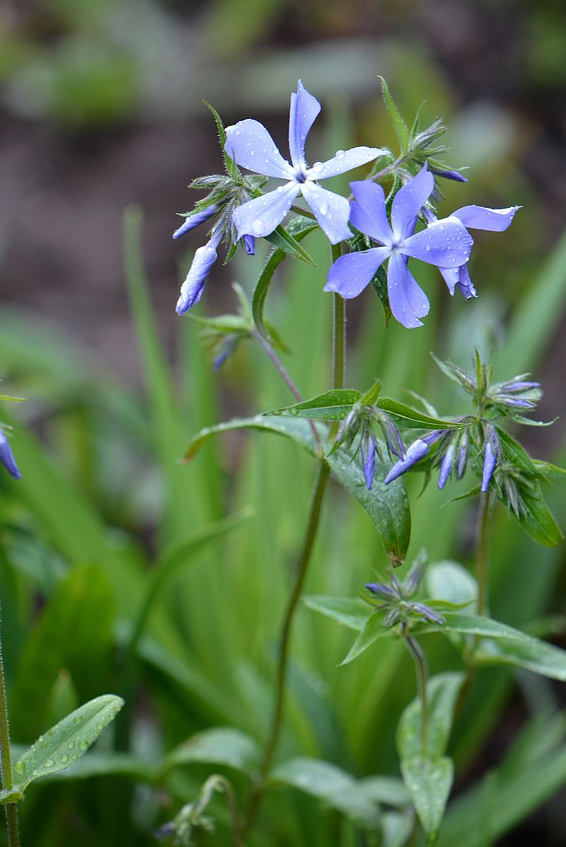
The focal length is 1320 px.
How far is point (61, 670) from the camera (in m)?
0.304
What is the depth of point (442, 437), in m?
0.231
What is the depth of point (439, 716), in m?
0.278
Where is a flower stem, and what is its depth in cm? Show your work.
Position in the image: (301, 575)
Opposite edges: (245, 838), (339, 249)
Size in pixels = √((339 - 245)² + (838 - 249)²) = 596 px
True size ≈ 11.9 cm
Depth = focal length · true size / size in pixels = 1320 · 11.9 / 596 = 26.4 cm
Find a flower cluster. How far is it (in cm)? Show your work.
Position in the image: (344, 214)
Opposite edges: (194, 184), (506, 227)
Size in pixels = √((506 - 194)² + (227 - 184)²) = 315 px
True size ≈ 5.2 cm
Depth = focal length · true size / size in pixels = 1320 · 5.2 / 315 = 21.8 cm
